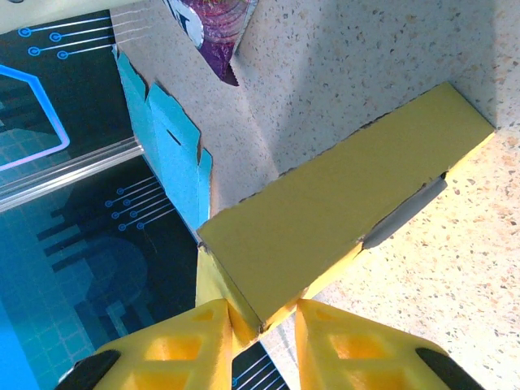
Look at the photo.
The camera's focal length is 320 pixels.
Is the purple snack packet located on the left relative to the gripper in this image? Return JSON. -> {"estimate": true}
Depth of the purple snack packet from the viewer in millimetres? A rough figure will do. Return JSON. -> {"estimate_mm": 219}
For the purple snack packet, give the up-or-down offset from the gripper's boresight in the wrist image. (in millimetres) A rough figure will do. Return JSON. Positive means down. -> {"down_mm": -84}
